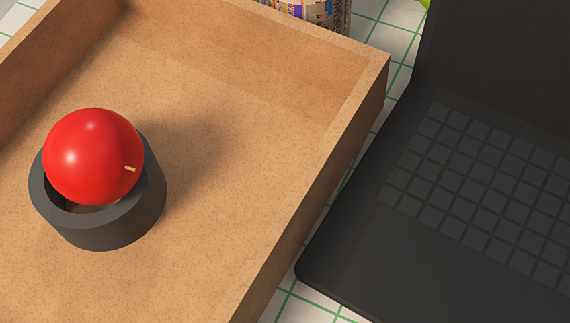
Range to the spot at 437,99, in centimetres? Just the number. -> 55.2
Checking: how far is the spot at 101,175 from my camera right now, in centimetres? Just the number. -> 43.8
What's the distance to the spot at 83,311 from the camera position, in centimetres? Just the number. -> 48.7
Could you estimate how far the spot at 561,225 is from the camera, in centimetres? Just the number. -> 48.5
